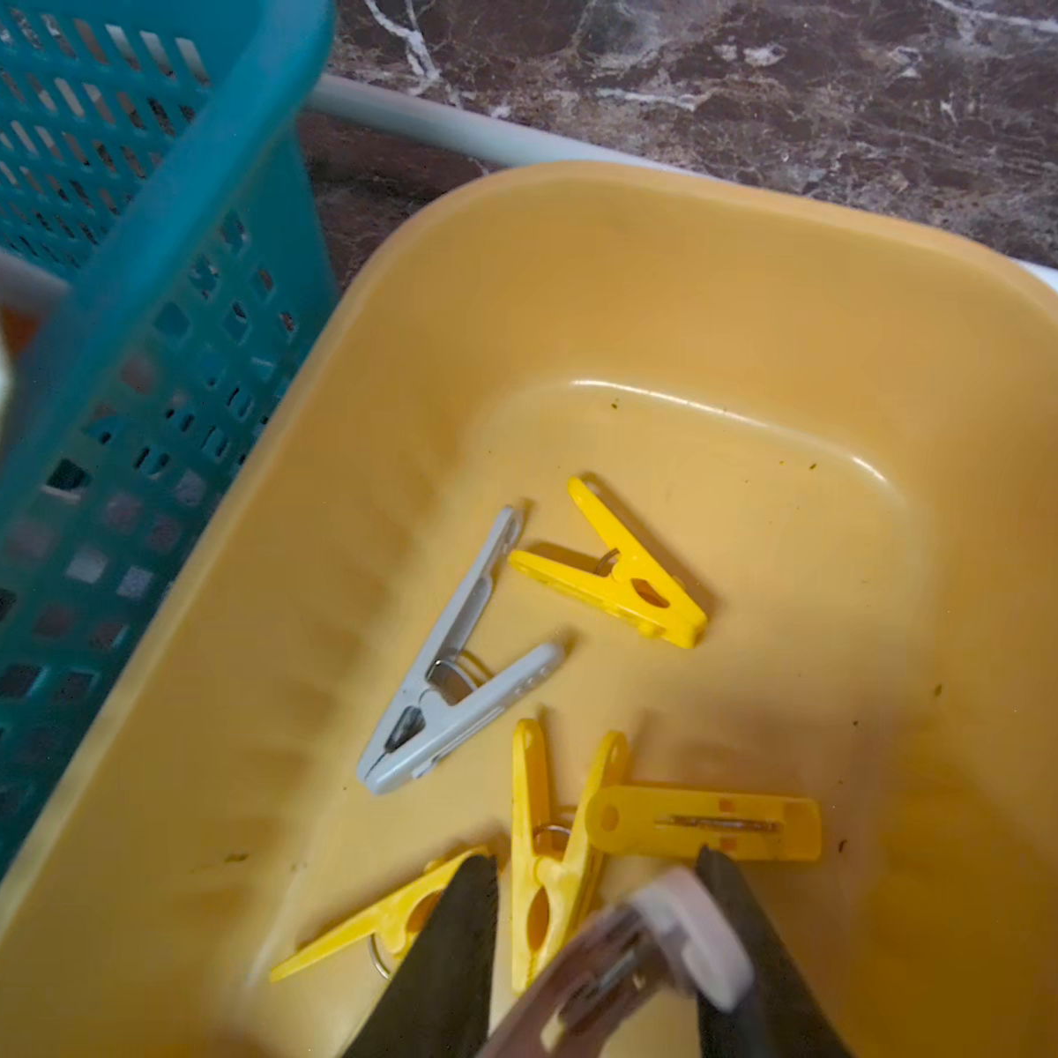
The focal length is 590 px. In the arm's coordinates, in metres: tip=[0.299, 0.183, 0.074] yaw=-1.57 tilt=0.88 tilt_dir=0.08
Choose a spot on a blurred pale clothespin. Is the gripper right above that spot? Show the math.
Blurred pale clothespin: pixel (684, 926)
Where the gripper would land: (611, 864)
Error right in the picture: about 0.014 m
Error up in the picture: about -0.003 m
Picture right, in the arm's axes = (cos(yaw), sin(yaw)) = (cos(-1.57), sin(-1.57)) = (0.001, -1.000)
Picture up, in the arm's axes = (-sin(yaw), cos(yaw)) = (1.000, 0.001)
Move = error right * picture right + error up * picture up = 0.014 * (0.001, -1.000) + (-0.003) * (1.000, 0.001) = (-0.003, -0.014) m
New position = tip + move = (0.299, 0.183) + (-0.003, -0.014) = (0.296, 0.169) m
Length of the move = sqrt((-0.003)^2 + (-0.014)^2) = 0.014 m
Lined up (within 0.02 m)? 0.014 < 0.02, so yes
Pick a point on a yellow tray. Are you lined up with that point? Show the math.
Yellow tray: pixel (942, 368)
Where the gripper would land: (611, 864)
Error right in the picture: about 0.080 m
Error up in the picture: about 0.100 m
Picture right, in the arm's axes = (cos(yaw), sin(yaw)) = (cos(-1.57), sin(-1.57)) = (0.001, -1.000)
Picture up, in the arm's axes = (-sin(yaw), cos(yaw)) = (1.000, 0.001)
Move = error right * picture right + error up * picture up = 0.080 * (0.001, -1.000) + 0.100 * (1.000, 0.001) = (0.100, -0.080) m
New position = tip + move = (0.299, 0.183) + (0.100, -0.080) = (0.399, 0.103) m
Length of the move = sqrt(0.100^2 + (-0.080)^2) = 0.128 m
Lined up (within 0.02 m)? 0.128 >= 0.02, so no
